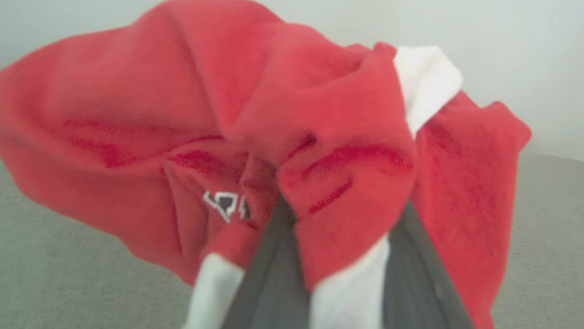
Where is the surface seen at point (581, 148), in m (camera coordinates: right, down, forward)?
(0.720, -0.039, 0.814)

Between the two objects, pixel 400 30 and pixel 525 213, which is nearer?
pixel 525 213

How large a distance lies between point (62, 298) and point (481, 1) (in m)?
0.605

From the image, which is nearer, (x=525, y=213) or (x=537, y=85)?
(x=525, y=213)

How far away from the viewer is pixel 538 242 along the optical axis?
0.426 metres

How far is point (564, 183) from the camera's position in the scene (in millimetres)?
536

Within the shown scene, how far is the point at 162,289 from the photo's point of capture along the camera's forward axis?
0.941 feet

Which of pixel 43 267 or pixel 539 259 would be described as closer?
pixel 43 267

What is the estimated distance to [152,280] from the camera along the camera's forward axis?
28.9 centimetres

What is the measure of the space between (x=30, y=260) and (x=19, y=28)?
0.361 m

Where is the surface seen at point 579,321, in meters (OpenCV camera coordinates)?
(0.317, 0.175, 0.370)

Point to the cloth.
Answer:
(147,108)

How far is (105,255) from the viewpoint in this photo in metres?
0.292

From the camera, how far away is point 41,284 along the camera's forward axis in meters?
0.270

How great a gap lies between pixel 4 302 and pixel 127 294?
0.076 m

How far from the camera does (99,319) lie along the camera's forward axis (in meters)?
0.265

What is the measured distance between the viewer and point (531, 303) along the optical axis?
14.46 inches

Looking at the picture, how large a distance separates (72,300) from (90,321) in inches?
0.80
